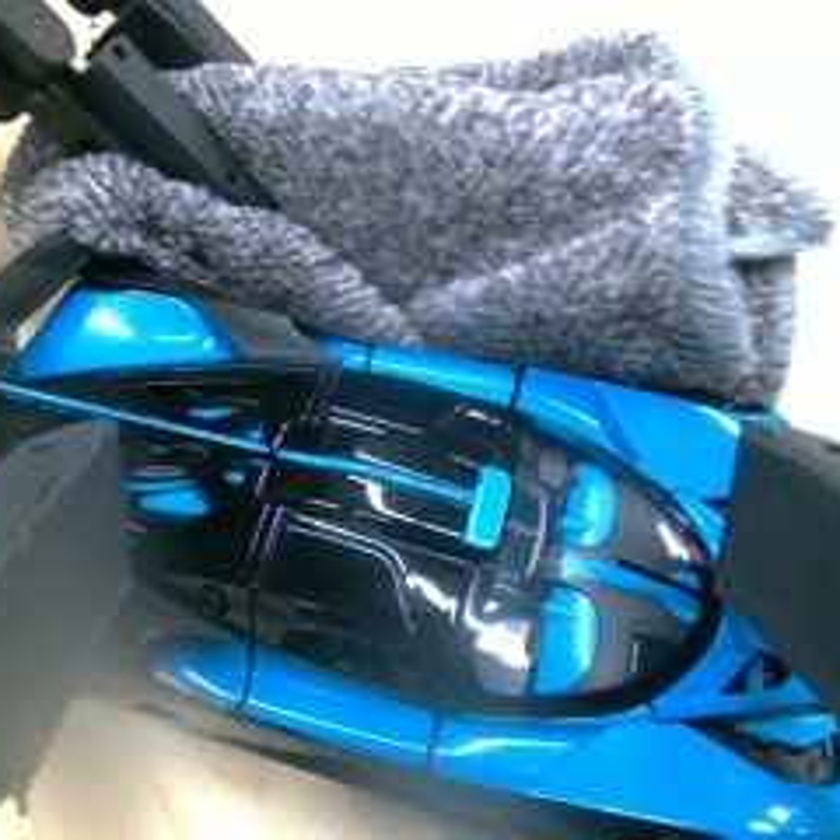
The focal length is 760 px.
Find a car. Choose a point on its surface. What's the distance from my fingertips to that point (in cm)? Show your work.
Where the fingertips would meet: pixel (416, 463), depth ≈ 11.2 cm
Car: pixel (425, 614), depth ≈ 9.4 cm
Forward = object depth - fingertip depth = 9.4 - 11.2 = -1.8 cm
Right of the fingertips ≈ 0.0 cm
Down from the fingertips ≈ 1.8 cm
Total distance = sqrt(forward^2 + right^2 + down^2) = sqrt((-1.8)^2 + 0.0^2 + 1.8^2) = 2.5 cm
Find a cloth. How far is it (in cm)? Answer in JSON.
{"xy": [530, 218], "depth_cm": 11.8}
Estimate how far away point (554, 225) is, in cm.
11.6
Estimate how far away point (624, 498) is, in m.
0.11
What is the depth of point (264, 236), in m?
0.13
